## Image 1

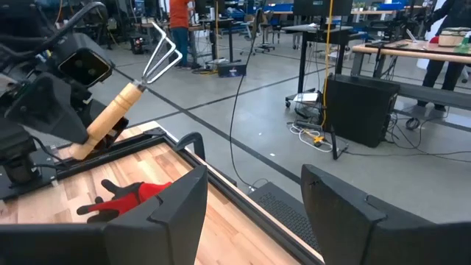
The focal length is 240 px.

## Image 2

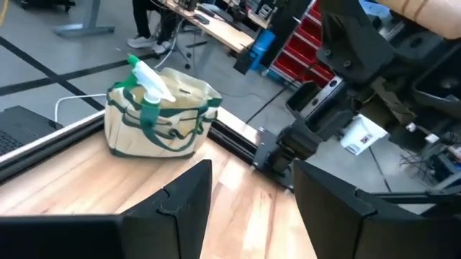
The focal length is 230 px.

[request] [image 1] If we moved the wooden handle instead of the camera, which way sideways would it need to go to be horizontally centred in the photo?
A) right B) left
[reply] A
